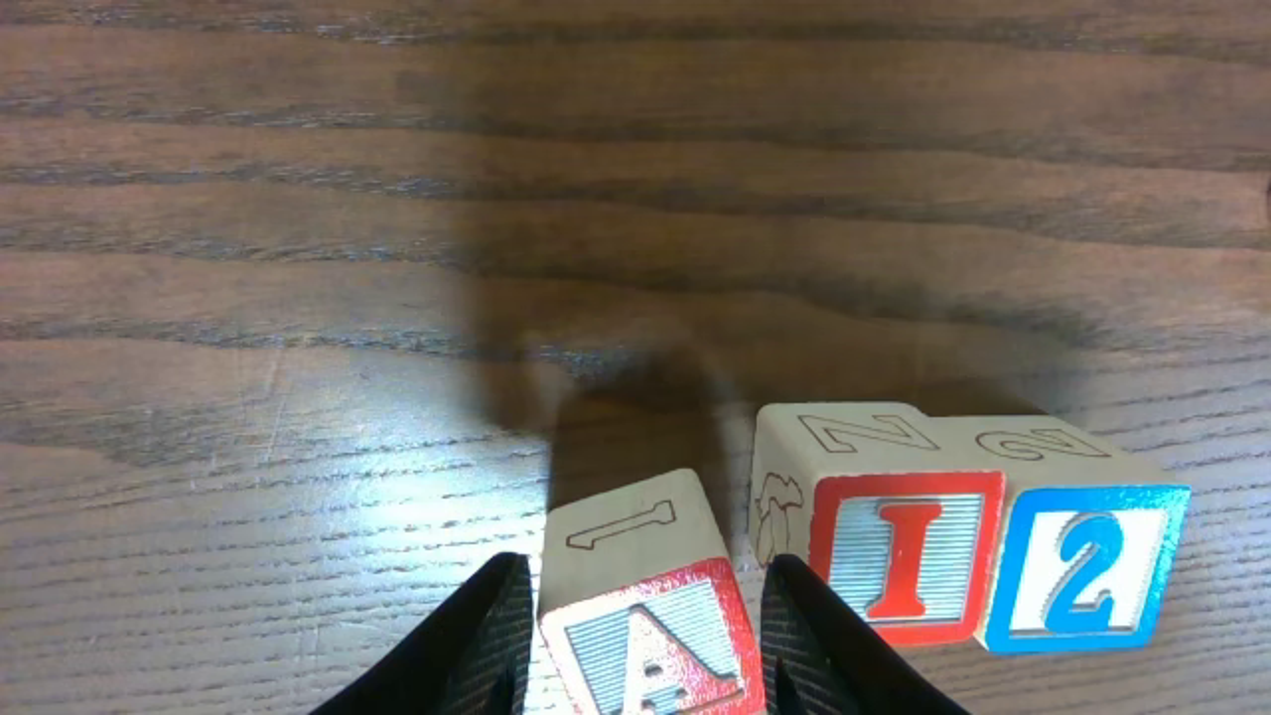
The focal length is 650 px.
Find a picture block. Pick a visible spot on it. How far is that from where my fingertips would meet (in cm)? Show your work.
Where the fingertips would meet: at (632, 586), depth ≈ 9.5 cm
Picture block: at (1097, 505), depth ≈ 9.6 cm
Forward = object depth − fingertip depth = 9.6 − 9.5 = 0.1 cm
Right of the fingertips ≈ 7.0 cm
Down from the fingertips ≈ -1.2 cm
Distance = √(forward² + right² + down²) = √(0.1² + 7.0² + (-1.2)²) = 7.1 cm
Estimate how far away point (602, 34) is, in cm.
10.0
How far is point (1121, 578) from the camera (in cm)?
10.0
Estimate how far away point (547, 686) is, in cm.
13.2
